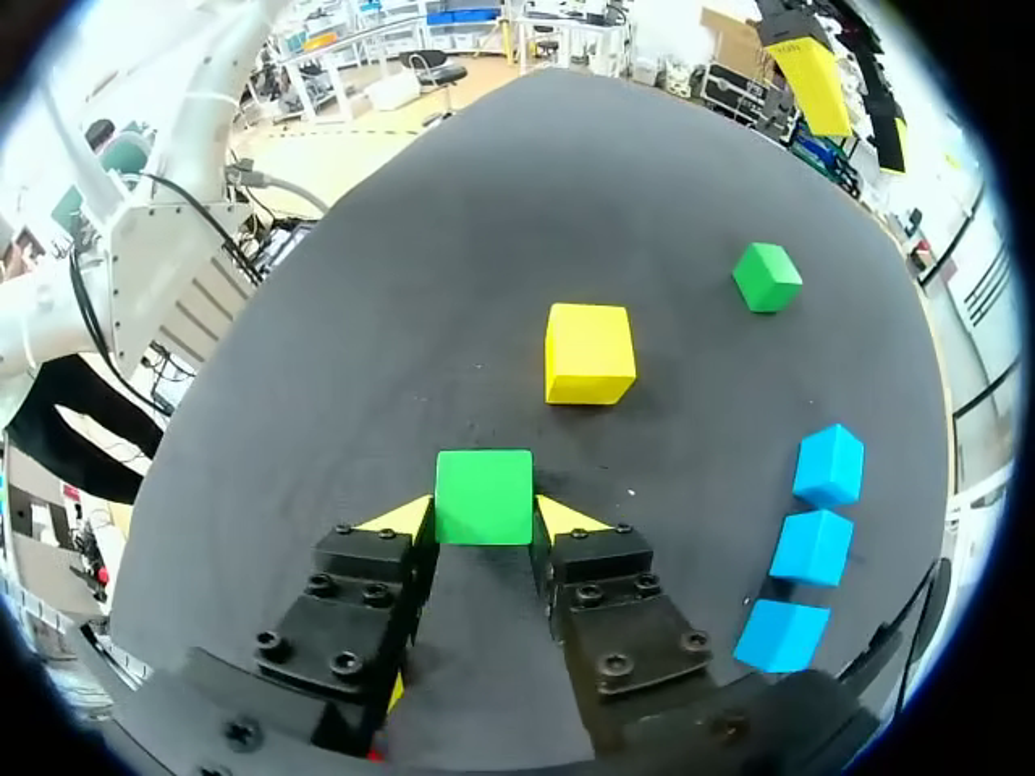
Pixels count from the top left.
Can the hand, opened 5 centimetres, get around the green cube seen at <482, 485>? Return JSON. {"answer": true}
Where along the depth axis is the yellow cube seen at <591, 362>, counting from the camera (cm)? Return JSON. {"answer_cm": 11.4}
